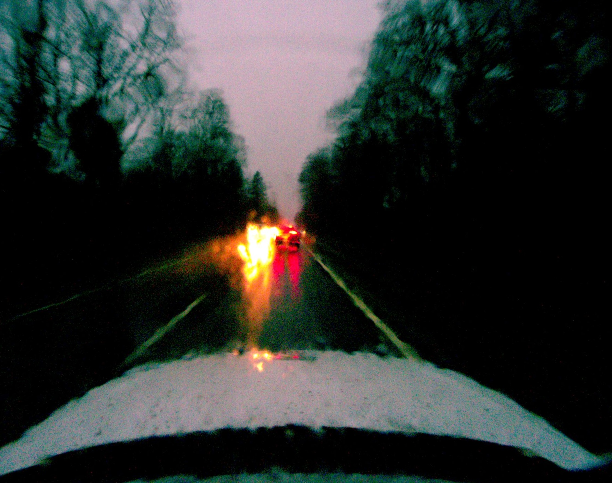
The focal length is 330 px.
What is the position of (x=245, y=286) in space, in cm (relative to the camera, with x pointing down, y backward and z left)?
(112, -839, 153)

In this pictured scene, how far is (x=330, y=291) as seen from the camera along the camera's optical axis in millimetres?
7738

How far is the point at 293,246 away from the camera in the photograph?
21196mm

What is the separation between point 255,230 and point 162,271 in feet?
100

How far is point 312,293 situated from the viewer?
25.4 feet

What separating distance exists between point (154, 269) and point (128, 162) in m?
16.7

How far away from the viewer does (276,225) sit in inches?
828

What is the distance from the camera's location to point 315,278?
975 centimetres

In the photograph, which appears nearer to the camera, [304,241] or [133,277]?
[133,277]

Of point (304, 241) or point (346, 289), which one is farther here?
point (304, 241)

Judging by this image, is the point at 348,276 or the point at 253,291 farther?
the point at 348,276

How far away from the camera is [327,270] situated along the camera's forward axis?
39.1ft

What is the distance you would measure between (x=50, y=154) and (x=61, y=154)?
59 centimetres

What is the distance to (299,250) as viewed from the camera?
21.1 meters

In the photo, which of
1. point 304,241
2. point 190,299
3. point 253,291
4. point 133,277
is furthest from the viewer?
point 304,241

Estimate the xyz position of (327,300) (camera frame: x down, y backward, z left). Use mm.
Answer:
(1207, -7063, -452)

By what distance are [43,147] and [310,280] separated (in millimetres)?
14739

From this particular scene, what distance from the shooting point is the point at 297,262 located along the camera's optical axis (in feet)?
69.4

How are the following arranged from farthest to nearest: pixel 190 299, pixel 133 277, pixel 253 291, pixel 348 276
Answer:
pixel 133 277 → pixel 348 276 → pixel 253 291 → pixel 190 299

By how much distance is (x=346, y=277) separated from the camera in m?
10.2

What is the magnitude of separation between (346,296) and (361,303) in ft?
3.04

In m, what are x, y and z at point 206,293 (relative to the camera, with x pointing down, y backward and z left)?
(1.14, -7.40, 2.22)

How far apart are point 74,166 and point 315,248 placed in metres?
15.6
